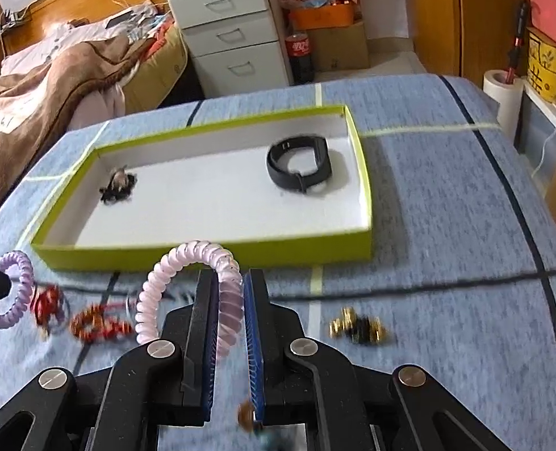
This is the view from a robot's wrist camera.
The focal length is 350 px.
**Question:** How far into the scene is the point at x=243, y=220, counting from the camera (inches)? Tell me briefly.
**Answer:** Along the camera's viewing axis, the point at x=243, y=220 is 11 inches out.

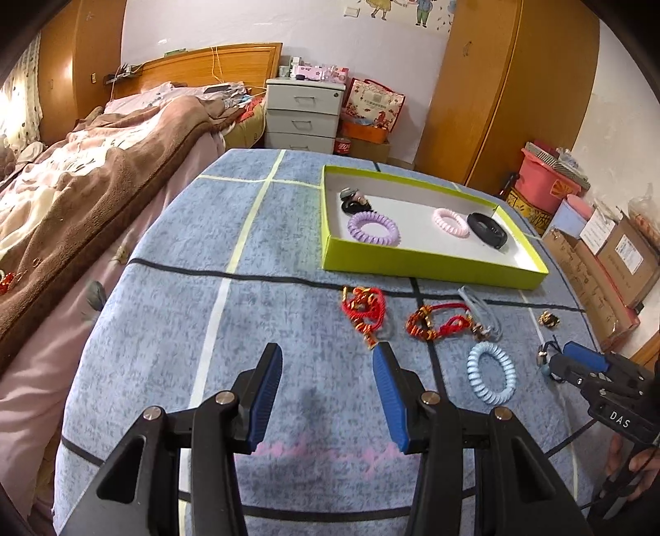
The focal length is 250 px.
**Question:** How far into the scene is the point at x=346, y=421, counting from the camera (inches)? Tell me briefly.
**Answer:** Along the camera's viewing axis, the point at x=346, y=421 is 5 inches out.

